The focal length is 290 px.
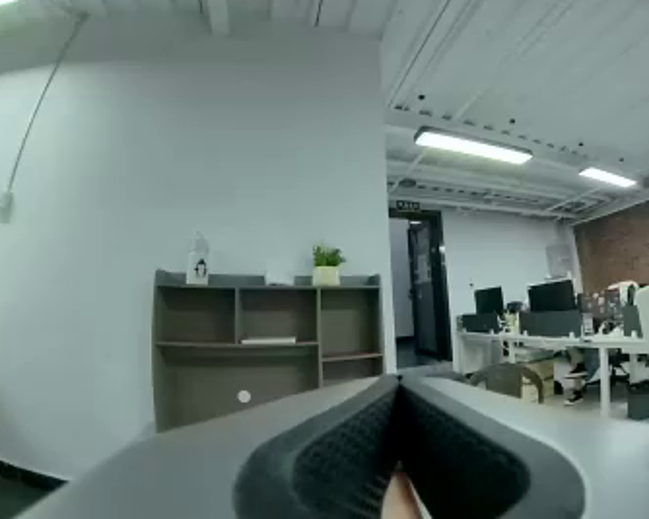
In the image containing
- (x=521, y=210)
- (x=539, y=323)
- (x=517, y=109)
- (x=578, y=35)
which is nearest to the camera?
(x=578, y=35)

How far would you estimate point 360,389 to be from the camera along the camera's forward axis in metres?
0.101

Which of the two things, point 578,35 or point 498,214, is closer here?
point 578,35

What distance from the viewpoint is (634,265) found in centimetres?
314.3

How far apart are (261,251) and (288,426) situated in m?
1.205

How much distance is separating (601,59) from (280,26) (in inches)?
92.49

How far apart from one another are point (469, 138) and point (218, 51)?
184.6cm

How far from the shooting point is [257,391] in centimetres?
115.2

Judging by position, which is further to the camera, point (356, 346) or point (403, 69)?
point (403, 69)

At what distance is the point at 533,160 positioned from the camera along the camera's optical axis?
2.794m

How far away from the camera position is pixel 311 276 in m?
1.263

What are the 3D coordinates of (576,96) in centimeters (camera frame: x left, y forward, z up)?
(-213.8, 172.0, 143.8)

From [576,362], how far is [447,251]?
2.342 metres

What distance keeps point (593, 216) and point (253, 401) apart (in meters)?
5.803

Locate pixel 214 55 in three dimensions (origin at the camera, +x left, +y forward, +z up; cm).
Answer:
(64.6, 139.1, 108.2)

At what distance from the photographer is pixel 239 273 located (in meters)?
1.225

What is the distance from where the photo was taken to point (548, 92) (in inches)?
69.71

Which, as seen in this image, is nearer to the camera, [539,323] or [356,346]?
[356,346]

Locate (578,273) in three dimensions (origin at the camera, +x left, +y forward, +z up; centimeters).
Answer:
(-462.3, 414.7, -34.4)

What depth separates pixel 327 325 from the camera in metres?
1.229

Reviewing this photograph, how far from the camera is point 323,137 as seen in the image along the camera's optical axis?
1384mm

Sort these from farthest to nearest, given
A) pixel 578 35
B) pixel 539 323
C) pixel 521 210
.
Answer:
pixel 521 210, pixel 539 323, pixel 578 35

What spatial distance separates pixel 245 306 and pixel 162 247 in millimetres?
427
